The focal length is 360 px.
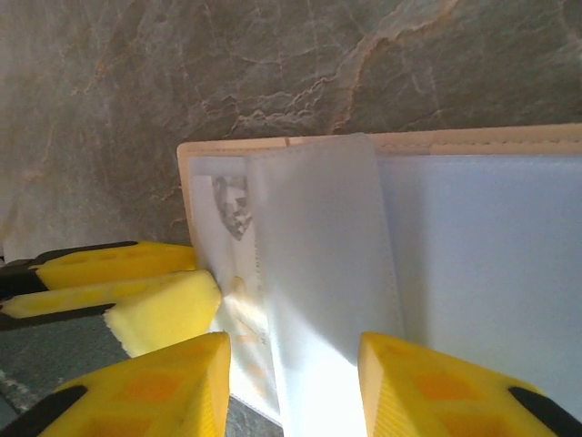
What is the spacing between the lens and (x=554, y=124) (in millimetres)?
71

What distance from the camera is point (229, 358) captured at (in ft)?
0.31

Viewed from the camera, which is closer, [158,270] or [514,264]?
[514,264]

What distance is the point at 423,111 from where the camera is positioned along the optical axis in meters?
0.09

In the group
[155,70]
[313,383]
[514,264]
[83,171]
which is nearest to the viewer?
[514,264]

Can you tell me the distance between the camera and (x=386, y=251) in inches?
3.70

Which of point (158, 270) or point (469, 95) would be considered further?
point (158, 270)

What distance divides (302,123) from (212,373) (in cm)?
7.5

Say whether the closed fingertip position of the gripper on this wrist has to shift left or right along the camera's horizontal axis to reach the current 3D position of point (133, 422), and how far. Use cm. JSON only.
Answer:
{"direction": "left", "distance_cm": 2.7}

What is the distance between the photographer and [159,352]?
0.08m

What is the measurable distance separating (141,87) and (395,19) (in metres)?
0.13

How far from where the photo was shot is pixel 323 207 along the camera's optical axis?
0.10 metres

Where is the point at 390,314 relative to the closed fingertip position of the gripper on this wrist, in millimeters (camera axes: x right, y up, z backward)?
(25, 9, -2)

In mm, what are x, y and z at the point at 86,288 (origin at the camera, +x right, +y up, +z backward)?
(-69, -24, -117)

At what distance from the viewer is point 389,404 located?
0.219ft

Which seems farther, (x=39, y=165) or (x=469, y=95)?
(x=39, y=165)

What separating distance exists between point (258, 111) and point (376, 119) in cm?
4.5

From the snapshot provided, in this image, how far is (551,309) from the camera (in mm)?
69

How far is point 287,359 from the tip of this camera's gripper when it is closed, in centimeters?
1.4

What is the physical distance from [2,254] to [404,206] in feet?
1.78

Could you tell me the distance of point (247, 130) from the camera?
0.13m

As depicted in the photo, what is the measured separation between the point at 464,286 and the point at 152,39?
0.16 m

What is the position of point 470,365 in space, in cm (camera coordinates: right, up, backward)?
(3.6, -3.0, -7.1)

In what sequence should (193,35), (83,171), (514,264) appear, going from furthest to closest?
(83,171), (193,35), (514,264)

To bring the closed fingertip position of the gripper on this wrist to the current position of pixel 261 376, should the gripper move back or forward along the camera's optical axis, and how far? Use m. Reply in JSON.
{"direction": "forward", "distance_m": 0.035}

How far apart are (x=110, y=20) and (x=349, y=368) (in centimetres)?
20.0

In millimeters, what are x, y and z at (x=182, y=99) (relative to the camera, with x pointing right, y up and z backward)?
(-48, 49, -151)
